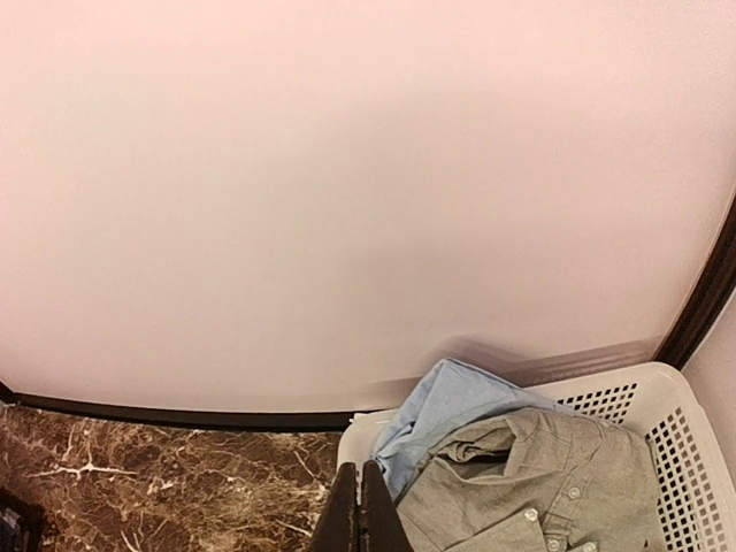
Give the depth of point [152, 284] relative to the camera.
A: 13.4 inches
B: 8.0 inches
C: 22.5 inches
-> A
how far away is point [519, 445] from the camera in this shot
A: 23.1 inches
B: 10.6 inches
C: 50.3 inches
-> B
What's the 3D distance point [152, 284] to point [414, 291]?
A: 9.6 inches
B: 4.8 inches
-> A
